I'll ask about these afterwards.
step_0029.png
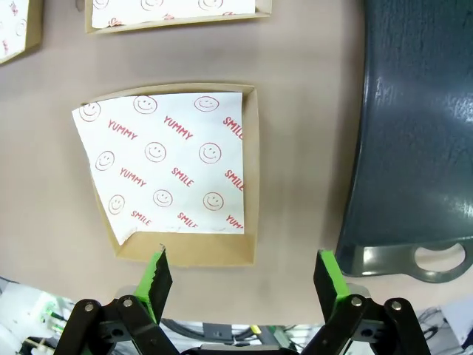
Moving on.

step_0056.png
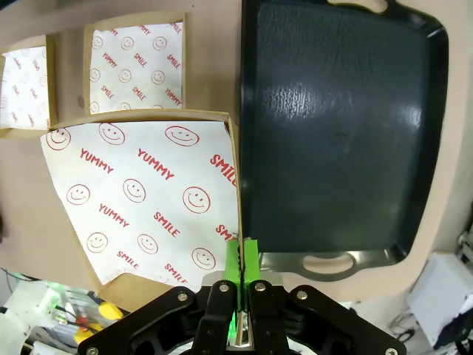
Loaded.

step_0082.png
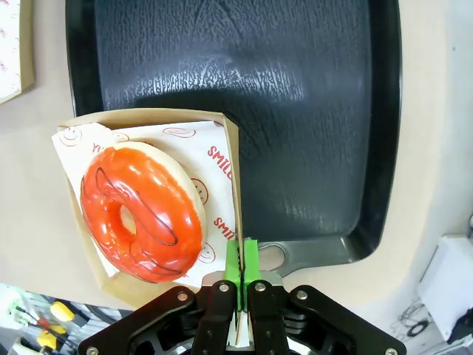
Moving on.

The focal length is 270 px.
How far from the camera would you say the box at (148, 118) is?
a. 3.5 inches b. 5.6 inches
b

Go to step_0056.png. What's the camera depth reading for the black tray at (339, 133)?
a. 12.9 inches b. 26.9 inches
a

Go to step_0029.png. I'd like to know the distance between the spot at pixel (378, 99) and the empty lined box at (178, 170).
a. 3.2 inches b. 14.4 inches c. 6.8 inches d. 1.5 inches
c

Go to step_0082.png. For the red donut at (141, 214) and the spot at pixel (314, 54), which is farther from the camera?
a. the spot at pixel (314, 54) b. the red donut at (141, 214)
a

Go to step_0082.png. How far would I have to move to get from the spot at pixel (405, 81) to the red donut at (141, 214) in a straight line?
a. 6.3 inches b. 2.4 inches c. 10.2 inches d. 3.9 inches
c

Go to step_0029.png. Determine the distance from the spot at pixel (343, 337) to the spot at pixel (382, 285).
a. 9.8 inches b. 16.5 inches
a

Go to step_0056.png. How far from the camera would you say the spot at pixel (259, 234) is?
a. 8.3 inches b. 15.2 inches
b

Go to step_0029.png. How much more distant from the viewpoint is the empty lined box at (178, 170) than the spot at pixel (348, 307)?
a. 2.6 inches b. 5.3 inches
b

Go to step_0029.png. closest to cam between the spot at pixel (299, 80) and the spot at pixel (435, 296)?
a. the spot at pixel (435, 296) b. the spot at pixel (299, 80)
b

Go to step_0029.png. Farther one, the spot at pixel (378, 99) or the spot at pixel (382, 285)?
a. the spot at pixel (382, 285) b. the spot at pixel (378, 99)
a

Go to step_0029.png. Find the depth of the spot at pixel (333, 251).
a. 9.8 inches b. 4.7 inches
a

